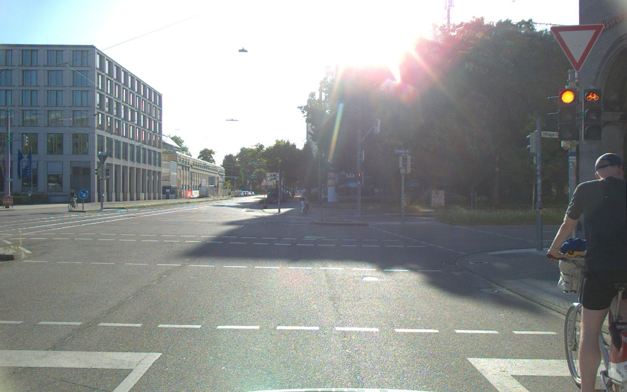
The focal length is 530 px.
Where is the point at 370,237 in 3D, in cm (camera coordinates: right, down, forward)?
(188, 152, 1900)

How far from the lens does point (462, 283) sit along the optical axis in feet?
32.0

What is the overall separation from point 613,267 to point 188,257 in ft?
33.9

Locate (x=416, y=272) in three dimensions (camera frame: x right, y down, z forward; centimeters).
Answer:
(204, 158, 1096)

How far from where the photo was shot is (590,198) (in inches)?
149

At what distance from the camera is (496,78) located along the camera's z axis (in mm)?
42356

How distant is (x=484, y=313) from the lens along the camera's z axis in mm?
7294

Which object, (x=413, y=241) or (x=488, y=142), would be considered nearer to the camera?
(x=413, y=241)

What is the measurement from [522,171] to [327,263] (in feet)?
111

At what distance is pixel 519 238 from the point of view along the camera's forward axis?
18479mm

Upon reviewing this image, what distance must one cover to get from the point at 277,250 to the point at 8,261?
6.41m

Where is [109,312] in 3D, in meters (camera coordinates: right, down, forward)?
(-2.69, 1.47, 6.79)

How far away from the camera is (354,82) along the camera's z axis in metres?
48.1

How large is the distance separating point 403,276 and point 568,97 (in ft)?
14.0

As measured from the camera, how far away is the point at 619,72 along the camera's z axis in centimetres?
1335

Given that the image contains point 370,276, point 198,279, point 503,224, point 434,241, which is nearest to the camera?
point 198,279

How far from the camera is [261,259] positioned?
12570mm

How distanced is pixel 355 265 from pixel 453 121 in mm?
32644

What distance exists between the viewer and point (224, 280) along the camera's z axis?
9396 mm

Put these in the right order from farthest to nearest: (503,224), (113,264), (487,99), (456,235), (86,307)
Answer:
(487,99) > (503,224) > (456,235) > (113,264) > (86,307)

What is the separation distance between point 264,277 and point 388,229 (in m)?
13.0

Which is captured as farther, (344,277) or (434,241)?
(434,241)
